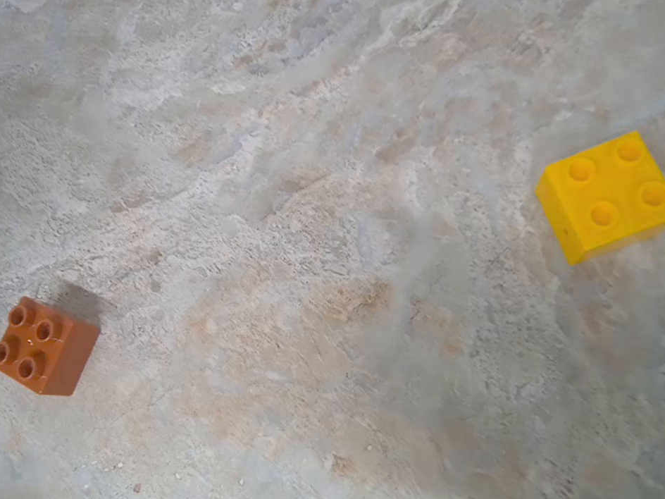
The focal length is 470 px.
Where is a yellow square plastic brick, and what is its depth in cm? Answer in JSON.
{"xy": [604, 192], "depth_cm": 16.3}
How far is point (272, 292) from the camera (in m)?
0.21
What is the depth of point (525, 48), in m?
0.20
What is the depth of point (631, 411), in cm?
16.2
